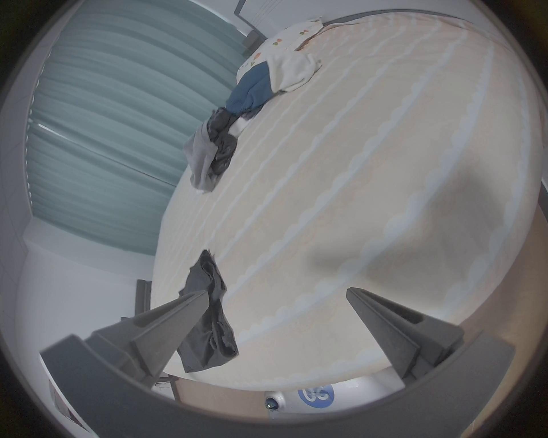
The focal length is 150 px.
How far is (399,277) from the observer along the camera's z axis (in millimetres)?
91

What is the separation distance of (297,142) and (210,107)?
1461 millimetres

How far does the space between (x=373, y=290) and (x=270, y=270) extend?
0.121m

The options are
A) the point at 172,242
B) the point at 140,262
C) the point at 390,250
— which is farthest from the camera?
the point at 140,262

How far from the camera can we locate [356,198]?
136 mm

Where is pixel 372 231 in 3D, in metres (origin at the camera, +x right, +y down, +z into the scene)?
(0.088, 0.011, 0.117)

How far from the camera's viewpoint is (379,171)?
0.409 feet

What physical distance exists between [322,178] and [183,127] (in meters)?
1.607

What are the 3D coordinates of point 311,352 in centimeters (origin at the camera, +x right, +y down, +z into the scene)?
(3.8, 13.4, 11.6)

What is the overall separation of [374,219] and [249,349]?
0.746 ft

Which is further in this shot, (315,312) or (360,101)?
(360,101)

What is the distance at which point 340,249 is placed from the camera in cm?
13.3

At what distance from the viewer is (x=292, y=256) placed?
0.555 ft

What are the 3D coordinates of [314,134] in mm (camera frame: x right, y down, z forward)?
(62, -129, 201)

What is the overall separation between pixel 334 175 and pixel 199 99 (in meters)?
1.576

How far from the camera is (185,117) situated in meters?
1.103

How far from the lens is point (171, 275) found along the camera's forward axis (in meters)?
0.527

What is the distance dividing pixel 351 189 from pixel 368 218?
36 mm

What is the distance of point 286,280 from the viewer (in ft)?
0.537

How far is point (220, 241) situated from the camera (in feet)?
0.979

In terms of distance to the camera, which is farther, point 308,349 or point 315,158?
point 315,158

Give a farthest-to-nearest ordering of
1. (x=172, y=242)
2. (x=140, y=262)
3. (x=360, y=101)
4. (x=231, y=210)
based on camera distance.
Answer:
(x=140, y=262), (x=172, y=242), (x=231, y=210), (x=360, y=101)

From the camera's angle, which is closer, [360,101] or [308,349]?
[308,349]
